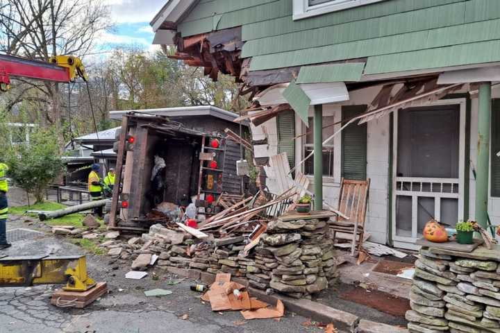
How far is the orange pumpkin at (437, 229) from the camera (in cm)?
373.8
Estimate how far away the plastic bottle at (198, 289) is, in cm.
519.5
